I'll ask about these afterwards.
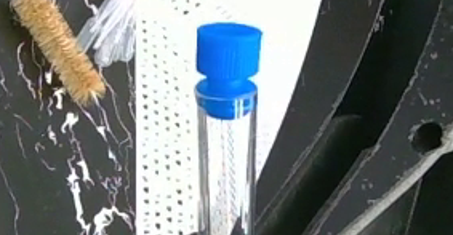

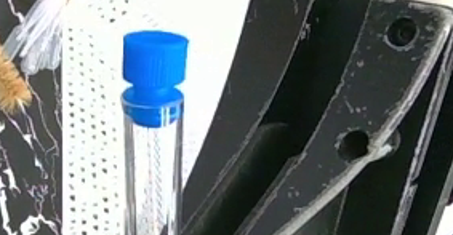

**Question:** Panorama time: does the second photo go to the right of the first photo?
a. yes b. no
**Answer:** a. yes

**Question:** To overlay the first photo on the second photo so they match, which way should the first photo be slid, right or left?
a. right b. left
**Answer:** b. left

